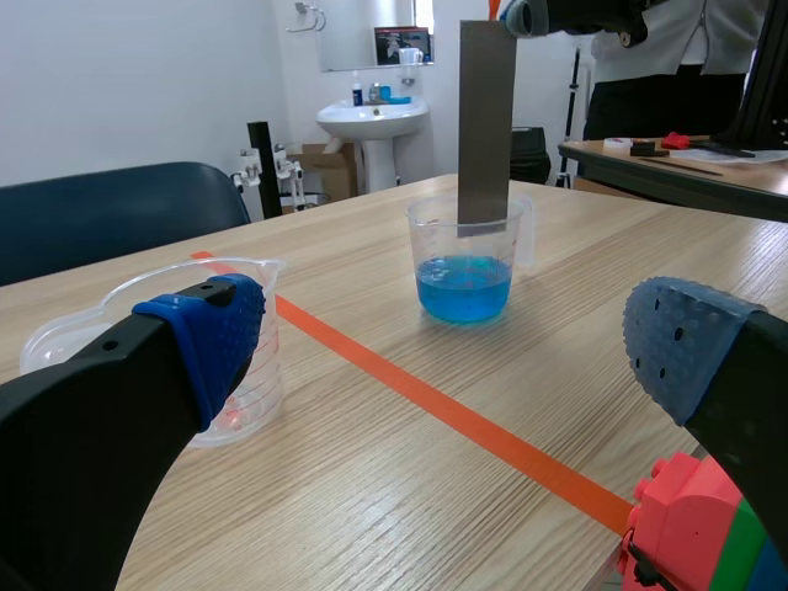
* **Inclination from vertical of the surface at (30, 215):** 25 degrees
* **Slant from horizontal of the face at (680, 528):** 77 degrees
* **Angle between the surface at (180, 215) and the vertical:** 29 degrees
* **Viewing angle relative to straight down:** 65 degrees
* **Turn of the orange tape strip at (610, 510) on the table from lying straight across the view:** 49 degrees
